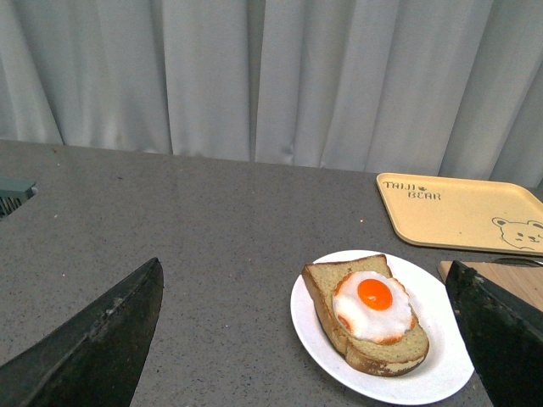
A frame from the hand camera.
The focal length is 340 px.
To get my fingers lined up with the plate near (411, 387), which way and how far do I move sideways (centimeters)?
12.2 cm right

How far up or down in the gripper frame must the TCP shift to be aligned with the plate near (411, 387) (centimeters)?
23.6 cm down

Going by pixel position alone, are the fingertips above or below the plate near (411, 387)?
above

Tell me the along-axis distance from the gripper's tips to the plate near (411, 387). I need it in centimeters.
10.9 cm

